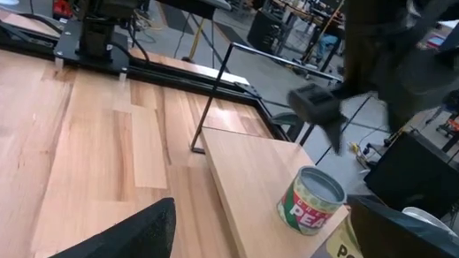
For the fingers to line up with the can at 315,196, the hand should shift 7.0 centimeters to the right.
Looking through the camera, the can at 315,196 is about 31.3 centimeters away.
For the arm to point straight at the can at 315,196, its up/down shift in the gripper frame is 9.3 centimeters down.
